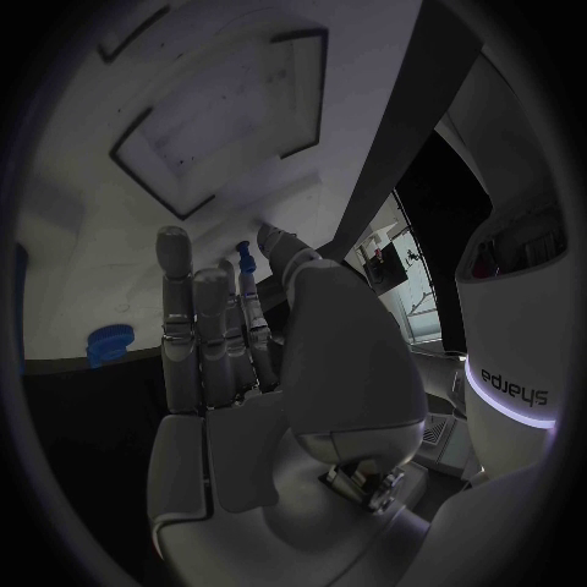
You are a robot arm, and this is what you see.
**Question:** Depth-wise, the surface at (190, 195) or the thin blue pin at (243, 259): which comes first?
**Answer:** The surface at (190, 195) is closer.

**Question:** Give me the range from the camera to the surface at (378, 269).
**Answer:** I'd estimate 155.1 centimeters.

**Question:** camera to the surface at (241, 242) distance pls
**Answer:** The camera is 12.8 centimeters from the surface at (241, 242).

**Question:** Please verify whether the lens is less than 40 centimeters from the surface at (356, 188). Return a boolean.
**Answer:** true

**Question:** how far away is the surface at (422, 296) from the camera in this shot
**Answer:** Around 274.5 centimeters.

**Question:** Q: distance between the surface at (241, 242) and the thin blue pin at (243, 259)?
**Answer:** Just about 1.3 centimeters.

